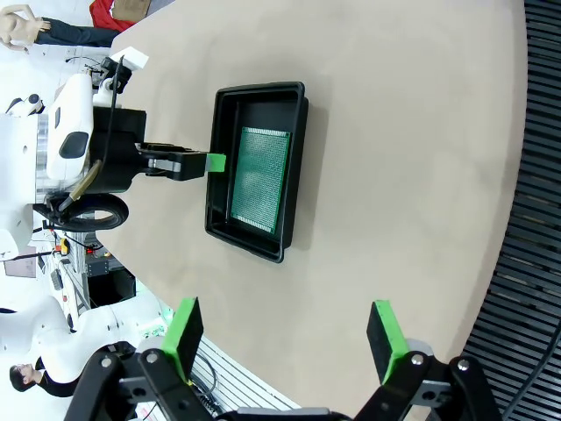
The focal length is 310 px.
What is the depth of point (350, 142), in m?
0.300
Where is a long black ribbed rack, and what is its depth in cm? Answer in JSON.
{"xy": [519, 316], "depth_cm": 18.9}
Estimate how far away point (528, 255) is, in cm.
18.5
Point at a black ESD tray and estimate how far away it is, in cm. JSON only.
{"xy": [269, 105], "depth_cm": 36.0}
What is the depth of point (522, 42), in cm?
17.7
